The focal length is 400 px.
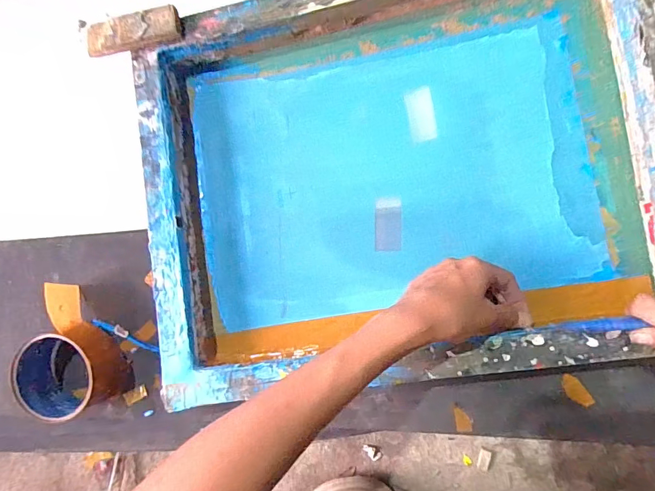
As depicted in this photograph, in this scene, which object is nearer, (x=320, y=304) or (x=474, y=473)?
(x=320, y=304)

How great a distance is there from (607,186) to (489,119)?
0.375 feet

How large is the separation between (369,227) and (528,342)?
16.2 centimetres

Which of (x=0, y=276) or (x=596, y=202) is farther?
(x=0, y=276)

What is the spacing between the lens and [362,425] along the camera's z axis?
1.241 feet

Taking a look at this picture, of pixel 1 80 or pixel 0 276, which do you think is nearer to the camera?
pixel 0 276

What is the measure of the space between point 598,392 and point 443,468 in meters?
0.17

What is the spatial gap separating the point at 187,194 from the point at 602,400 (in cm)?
42.2

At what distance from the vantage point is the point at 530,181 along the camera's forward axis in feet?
1.20

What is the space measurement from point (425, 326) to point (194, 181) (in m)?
0.27

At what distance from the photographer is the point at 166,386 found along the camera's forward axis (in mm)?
355

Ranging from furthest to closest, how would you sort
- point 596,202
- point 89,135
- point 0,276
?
1. point 89,135
2. point 0,276
3. point 596,202

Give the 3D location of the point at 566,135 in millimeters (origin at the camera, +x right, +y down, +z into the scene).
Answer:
(209, -96, 364)

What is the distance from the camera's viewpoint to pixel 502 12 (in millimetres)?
374

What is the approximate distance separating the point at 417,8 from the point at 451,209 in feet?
0.63

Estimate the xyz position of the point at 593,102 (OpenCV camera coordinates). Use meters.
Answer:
(0.229, -0.124, 0.361)

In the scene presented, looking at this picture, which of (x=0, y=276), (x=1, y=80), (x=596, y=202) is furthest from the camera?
(x=1, y=80)

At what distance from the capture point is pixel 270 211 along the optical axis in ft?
1.29

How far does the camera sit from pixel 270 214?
1.289ft

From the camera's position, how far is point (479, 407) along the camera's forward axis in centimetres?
36.8

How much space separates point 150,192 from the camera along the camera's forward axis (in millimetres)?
372

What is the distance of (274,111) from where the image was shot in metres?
0.40

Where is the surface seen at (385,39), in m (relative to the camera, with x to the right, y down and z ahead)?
(0.055, -0.197, 0.390)
